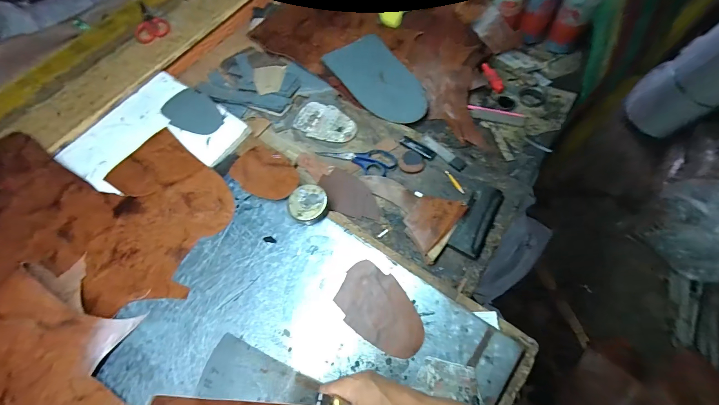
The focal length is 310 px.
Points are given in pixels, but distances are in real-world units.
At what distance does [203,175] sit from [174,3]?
56.8 centimetres

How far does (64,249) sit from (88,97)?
1.222 feet

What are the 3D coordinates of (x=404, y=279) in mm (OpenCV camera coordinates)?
(74, 129, 524)

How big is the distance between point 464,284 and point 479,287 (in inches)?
31.69

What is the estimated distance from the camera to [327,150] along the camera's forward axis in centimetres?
70.3

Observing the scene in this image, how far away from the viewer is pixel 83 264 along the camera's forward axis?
59.5 cm

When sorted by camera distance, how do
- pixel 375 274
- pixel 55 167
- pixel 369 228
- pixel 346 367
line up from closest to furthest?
pixel 346 367, pixel 375 274, pixel 369 228, pixel 55 167

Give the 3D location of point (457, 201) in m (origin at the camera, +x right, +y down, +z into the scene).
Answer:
(0.185, -0.002, 0.592)

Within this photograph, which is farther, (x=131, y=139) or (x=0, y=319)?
(x=131, y=139)

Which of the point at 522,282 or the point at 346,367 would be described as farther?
the point at 522,282

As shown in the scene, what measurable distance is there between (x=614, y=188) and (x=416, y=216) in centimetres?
144.9

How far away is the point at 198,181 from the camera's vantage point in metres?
0.66

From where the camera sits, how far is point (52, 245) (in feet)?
2.02

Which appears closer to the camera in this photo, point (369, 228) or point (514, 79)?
point (369, 228)

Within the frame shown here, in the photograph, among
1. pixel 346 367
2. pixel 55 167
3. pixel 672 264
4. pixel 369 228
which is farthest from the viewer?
pixel 672 264

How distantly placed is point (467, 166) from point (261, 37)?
65.7 centimetres

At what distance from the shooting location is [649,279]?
128.3 cm

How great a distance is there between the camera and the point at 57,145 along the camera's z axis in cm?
69.2

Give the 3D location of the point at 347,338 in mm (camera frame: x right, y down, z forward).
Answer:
(-19, 217, 502)

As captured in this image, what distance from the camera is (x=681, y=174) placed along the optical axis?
1363 mm

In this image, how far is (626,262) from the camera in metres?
1.35

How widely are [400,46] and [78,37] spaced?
86.1 cm

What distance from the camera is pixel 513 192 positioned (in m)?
0.61
